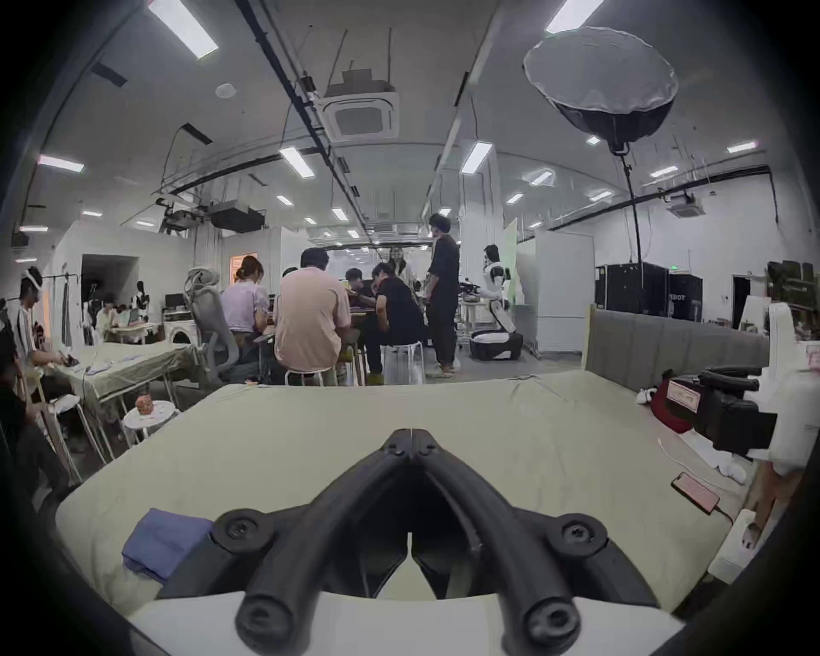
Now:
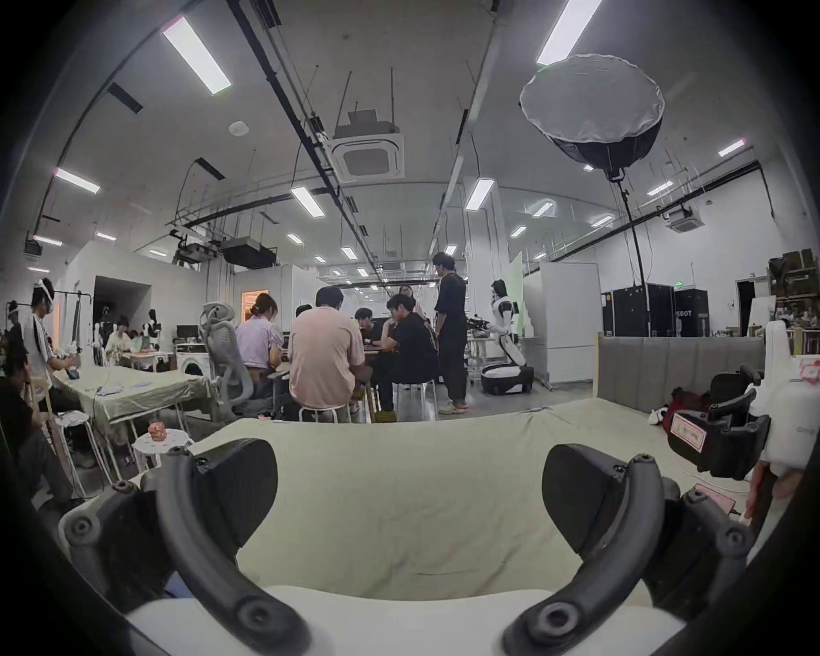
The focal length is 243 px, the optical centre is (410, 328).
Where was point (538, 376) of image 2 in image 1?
[527, 344]
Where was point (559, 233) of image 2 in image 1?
[556, 204]
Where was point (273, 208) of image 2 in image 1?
[261, 170]
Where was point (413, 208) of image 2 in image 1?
[406, 169]
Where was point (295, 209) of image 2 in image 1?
[284, 169]
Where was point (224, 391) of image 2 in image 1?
[210, 358]
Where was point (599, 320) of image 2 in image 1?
[592, 293]
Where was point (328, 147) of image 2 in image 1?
[319, 105]
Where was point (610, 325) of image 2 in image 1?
[602, 299]
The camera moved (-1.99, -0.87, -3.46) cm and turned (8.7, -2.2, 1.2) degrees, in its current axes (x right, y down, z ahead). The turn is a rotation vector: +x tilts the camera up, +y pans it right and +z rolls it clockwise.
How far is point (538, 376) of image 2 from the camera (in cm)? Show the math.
Same point in image 1: (527, 344)
Lens distortion: too large to triangulate
Estimated depth ≈ 330.0 cm
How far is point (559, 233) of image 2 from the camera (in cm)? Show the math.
Same point in image 1: (556, 204)
Lens distortion: too large to triangulate
Estimated depth ≈ 653.0 cm
